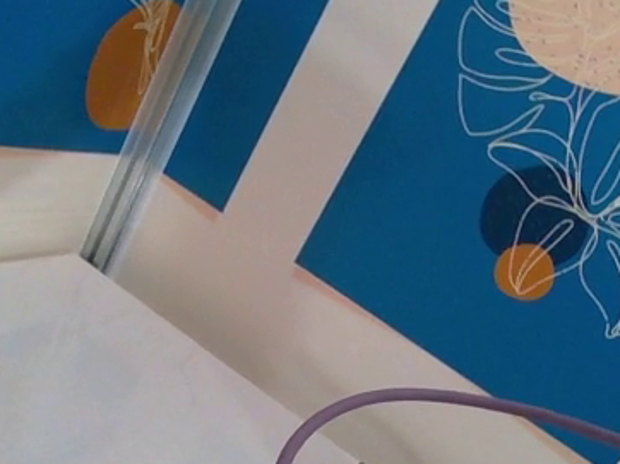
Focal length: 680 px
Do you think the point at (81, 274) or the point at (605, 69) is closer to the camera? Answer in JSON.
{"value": "point at (605, 69)"}
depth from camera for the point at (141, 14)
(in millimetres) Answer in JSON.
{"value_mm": 744}
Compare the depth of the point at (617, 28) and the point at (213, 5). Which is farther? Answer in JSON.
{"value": "point at (213, 5)"}
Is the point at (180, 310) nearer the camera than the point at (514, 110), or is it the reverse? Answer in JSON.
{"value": "point at (514, 110)"}
